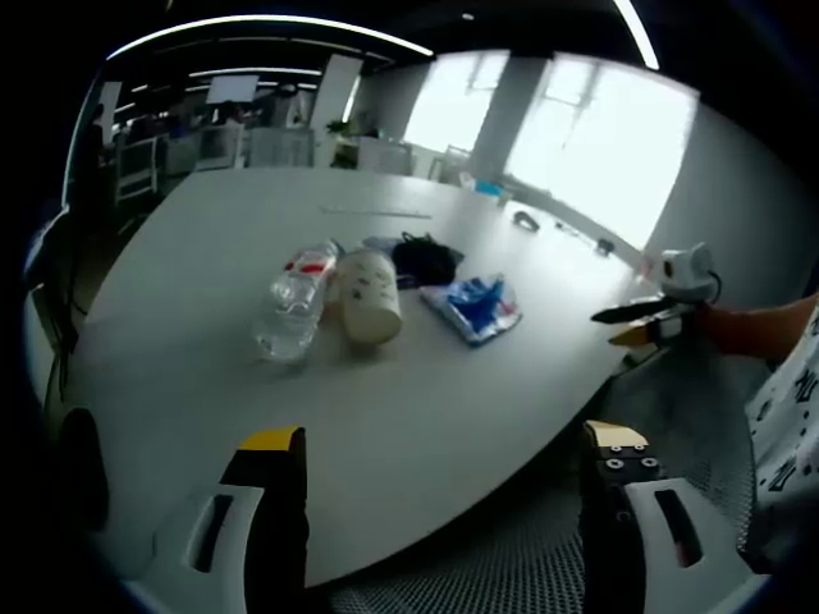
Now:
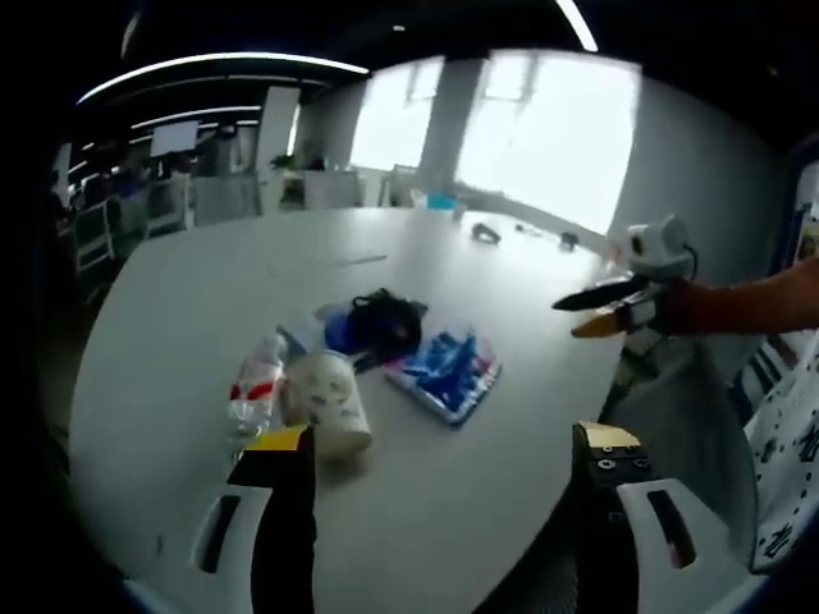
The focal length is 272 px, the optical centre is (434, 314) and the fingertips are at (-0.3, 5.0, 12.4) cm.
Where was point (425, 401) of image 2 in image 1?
[451, 318]
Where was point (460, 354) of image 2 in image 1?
[487, 294]
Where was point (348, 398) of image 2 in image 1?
[389, 286]
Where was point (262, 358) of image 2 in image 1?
[317, 250]
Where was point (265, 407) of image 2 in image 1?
[313, 283]
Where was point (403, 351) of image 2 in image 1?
[438, 282]
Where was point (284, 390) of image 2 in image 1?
[331, 280]
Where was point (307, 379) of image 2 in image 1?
[357, 267]
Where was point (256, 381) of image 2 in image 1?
[309, 262]
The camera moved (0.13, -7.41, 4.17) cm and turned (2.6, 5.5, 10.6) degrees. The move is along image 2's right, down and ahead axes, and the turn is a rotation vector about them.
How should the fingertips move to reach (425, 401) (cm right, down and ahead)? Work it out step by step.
In image 1: (451, 318)
Lens distortion: small
With the camera's turn undone = (451, 318) rotated by (-2.6, -5.5, -10.6) degrees = (427, 329)
Disparity in y = 329 - 401 = -72 px
Pixels from centre = 329 - 314 = 15 px
Depth = (focal length * move down - pixels from centre * move ahead) / disparity = (272 * (-7.41) - 15 * 4.17) / (-72) = (-2015.52 - 62.55) / (-72) = -2078.07 / (-72) = 28.9 cm
Right of the camera: about -1.0 cm
Down from the camera: about 9.6 cm
From the fingertips = (right, down, depth) - fingertips = (-1.0, 9.6, 28.9) - (-0.3, 5.0, 12.4) = (-0.7, 4.6, 16.5) cm
Would closing now pinch that exact spot? no
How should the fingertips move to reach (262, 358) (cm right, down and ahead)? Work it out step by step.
In image 1: (317, 250)
Lens distortion: too large to triangulate
Depth: about 22.5 cm
Right of the camera: about -16.8 cm
Down from the camera: about 4.3 cm
From the fingertips = (right, down, depth) - fingertips = (-16.8, 4.3, 22.5) - (-0.3, 5.0, 12.4) = (-16.5, -0.7, 10.1) cm
Would closing now pinch that exact spot? no
